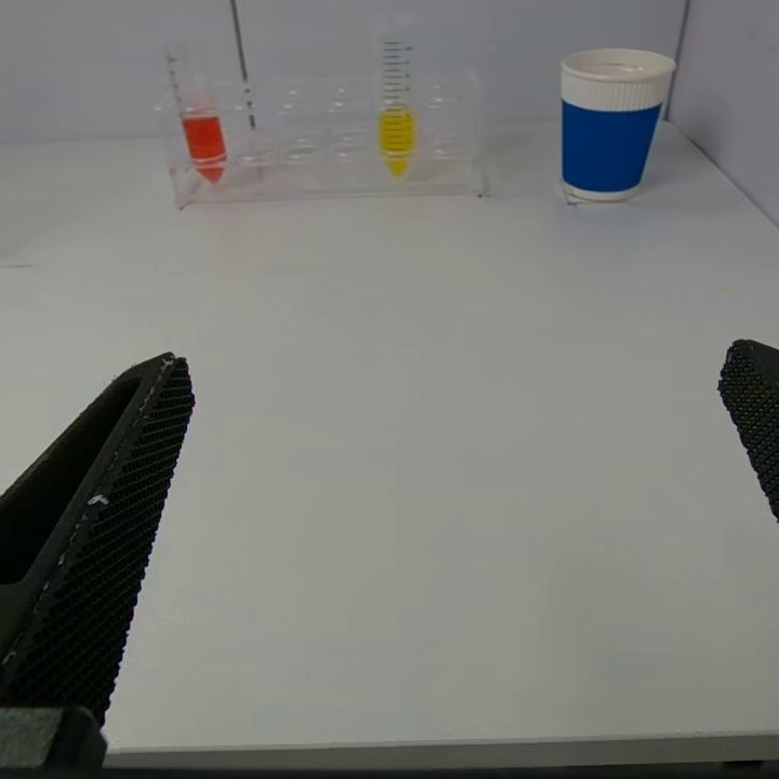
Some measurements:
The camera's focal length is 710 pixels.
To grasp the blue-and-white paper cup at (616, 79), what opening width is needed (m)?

Around 0.063 m

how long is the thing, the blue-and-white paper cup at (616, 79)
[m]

Around 0.107 m

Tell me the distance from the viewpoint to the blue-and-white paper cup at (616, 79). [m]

Around 0.456 m

